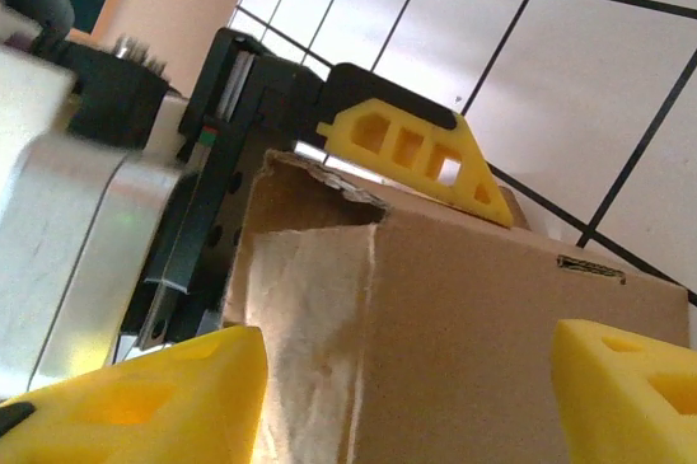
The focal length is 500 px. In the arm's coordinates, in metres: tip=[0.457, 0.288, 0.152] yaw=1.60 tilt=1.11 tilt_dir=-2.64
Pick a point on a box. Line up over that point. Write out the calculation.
Box: at (408, 312)
Going straight down, the gripper lands at: (406, 349)
Error right in the picture ≈ 0.003 m
Error up in the picture ≈ 0.006 m
Picture right, in the arm's axes = (cos(yaw), sin(yaw)) = (cos(1.60), sin(1.60)) = (-0.029, 1.000)
Picture up, in the arm's axes = (-sin(yaw), cos(yaw)) = (-1.000, -0.029)
Move = error right × picture right + error up × picture up = 0.003 × (-0.029, 1.000) + 0.006 × (-1.000, -0.029) = (-0.006, 0.003) m
New position = tip + move = (0.457, 0.288) + (-0.006, 0.003) = (0.451, 0.291) m
Length of the move = √((-0.006)² + 0.003²) = 0.007 m
Lined up already (within 0.02 m)? 0.007 < 0.02, so yes
